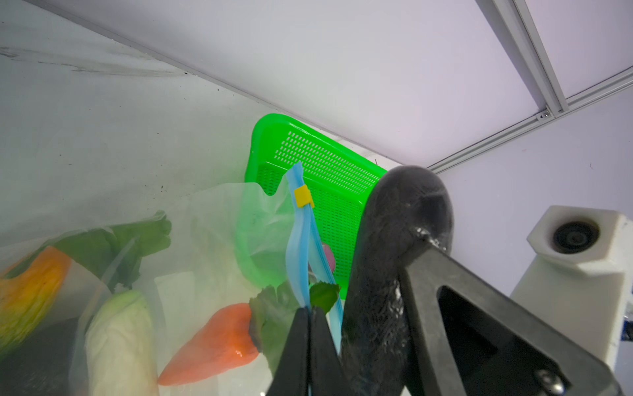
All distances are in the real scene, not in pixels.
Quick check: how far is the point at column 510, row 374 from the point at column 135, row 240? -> 351 mm
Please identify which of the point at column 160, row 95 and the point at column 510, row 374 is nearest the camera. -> the point at column 510, row 374
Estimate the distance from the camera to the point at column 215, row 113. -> 413 mm
